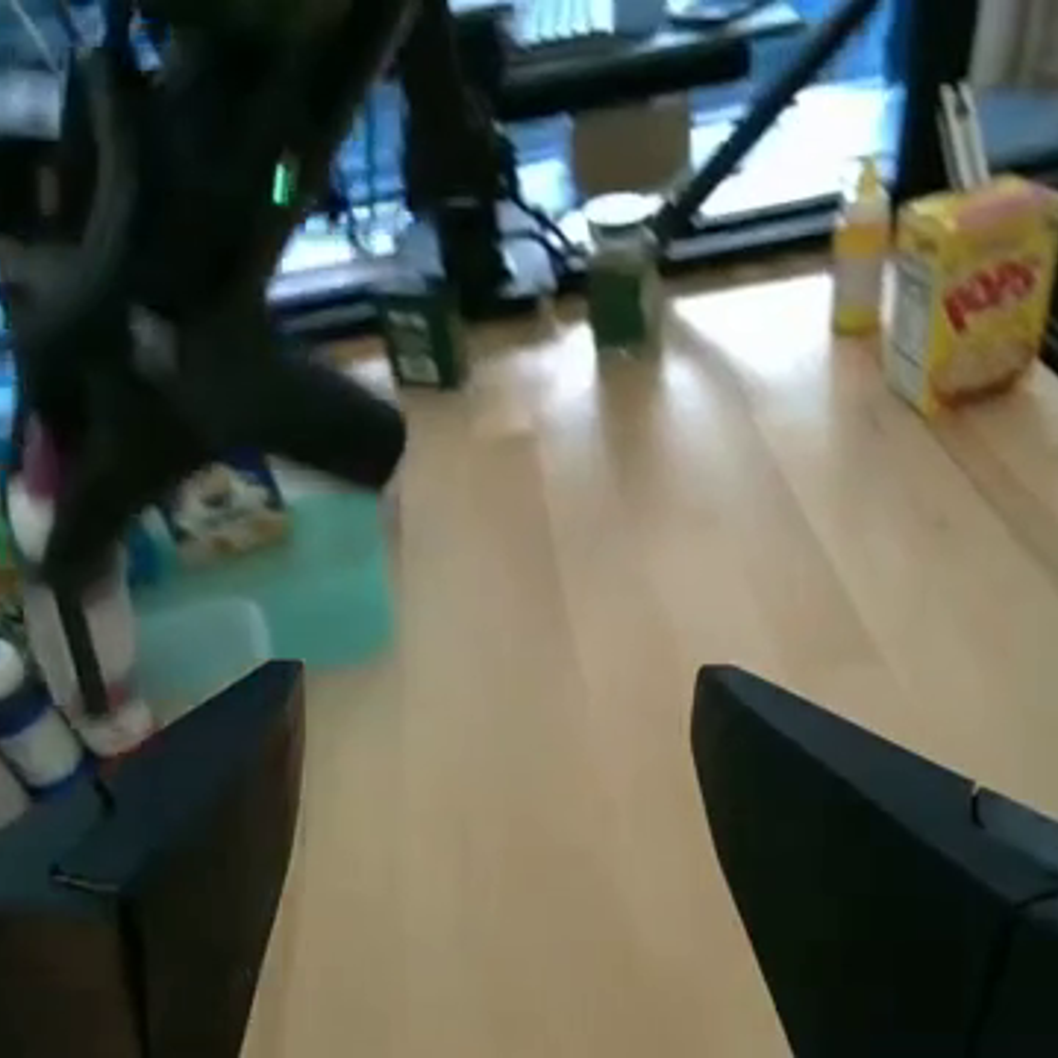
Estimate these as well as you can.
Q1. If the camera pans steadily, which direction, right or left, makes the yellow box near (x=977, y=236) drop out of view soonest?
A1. left

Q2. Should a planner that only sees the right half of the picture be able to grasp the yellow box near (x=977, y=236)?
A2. yes

